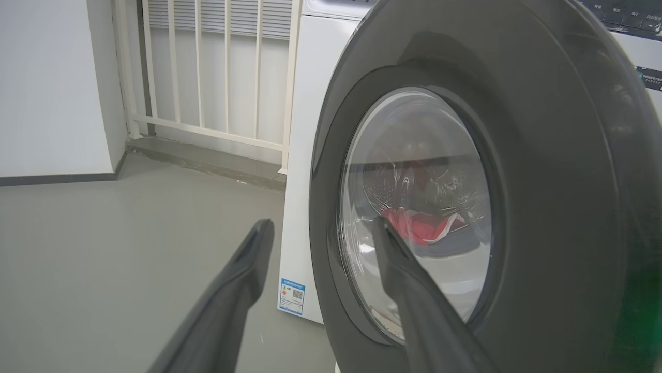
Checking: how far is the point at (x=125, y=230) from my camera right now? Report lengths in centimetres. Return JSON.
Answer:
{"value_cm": 98.5}
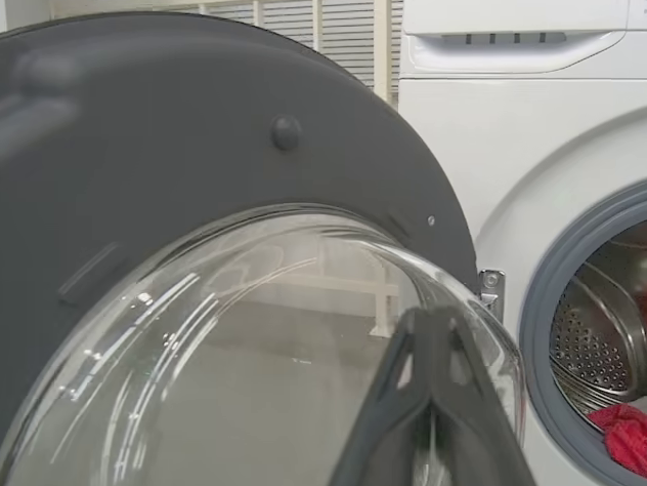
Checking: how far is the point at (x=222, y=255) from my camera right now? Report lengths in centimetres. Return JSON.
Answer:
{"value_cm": 22.2}
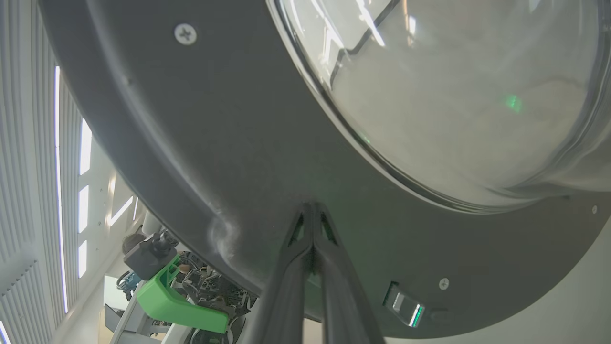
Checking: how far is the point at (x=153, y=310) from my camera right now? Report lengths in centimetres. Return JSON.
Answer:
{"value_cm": 19.5}
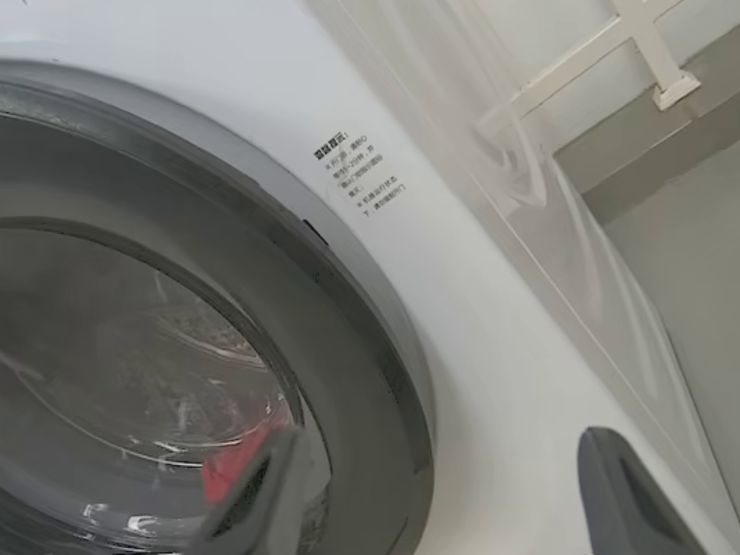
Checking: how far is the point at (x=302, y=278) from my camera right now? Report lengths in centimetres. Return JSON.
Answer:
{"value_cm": 37.0}
